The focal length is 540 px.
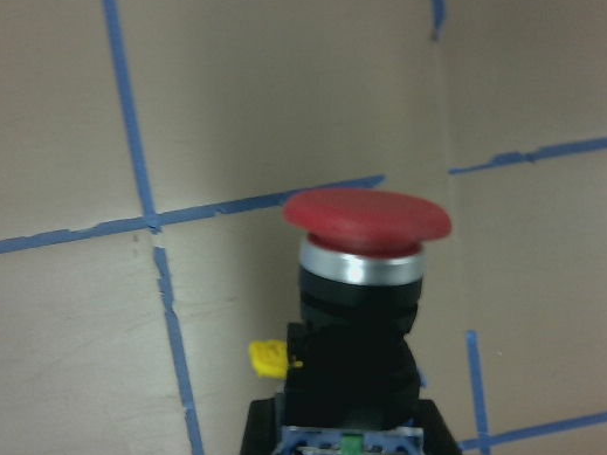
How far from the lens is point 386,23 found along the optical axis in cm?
42.0

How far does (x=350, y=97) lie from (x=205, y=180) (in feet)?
0.427

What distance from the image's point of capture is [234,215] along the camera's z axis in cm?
42.7

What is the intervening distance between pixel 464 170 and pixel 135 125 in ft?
0.856

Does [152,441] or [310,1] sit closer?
[310,1]

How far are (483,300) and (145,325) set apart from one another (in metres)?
0.277

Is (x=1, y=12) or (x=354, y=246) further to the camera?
(x=1, y=12)

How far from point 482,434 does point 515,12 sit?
0.349 meters

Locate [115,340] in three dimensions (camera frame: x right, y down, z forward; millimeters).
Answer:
(-150, 91, 431)

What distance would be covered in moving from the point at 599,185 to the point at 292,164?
0.830 feet

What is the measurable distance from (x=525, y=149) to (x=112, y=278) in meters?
0.345

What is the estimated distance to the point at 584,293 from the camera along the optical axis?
458 millimetres

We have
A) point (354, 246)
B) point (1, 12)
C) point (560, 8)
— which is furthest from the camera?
point (560, 8)

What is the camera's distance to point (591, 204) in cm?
45.0

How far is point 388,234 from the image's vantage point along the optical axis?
0.449 feet

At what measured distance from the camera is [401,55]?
0.424m

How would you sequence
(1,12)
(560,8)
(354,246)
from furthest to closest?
(560,8) > (1,12) > (354,246)

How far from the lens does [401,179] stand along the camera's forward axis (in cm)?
43.5

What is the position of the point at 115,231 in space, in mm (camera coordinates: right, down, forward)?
(-147, 3, 421)

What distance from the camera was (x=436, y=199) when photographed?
439 mm

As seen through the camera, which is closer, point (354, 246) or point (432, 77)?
point (354, 246)

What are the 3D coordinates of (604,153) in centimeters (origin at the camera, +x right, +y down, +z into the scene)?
(24.6, -6.0, 44.6)

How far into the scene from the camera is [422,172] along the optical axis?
0.435 m
